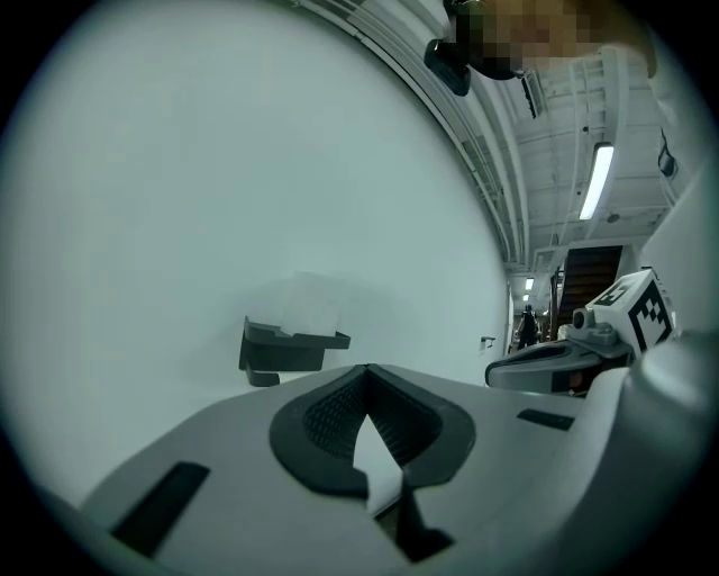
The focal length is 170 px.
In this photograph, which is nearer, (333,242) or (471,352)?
(333,242)

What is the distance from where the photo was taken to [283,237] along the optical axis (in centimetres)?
29.8

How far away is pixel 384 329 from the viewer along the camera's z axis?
471 millimetres

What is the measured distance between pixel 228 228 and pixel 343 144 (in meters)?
0.38

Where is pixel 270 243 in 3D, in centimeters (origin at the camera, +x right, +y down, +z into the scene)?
(-16.4, -7.8, 28.2)

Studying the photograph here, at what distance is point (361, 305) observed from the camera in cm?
41.7

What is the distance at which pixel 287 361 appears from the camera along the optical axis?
29.4 centimetres

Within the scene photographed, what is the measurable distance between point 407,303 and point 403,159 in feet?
1.88

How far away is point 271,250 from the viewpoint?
0.28 m

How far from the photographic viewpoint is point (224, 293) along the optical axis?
23.2 centimetres

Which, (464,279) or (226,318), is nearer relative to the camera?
(226,318)

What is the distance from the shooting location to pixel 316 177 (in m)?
0.34

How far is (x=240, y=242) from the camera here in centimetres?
24.9

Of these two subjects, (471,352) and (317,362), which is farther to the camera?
(471,352)

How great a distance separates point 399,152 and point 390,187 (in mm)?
218

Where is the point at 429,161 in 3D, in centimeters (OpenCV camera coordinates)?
(36.8, -66.7, 74.9)

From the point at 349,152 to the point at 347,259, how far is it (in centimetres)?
31.4
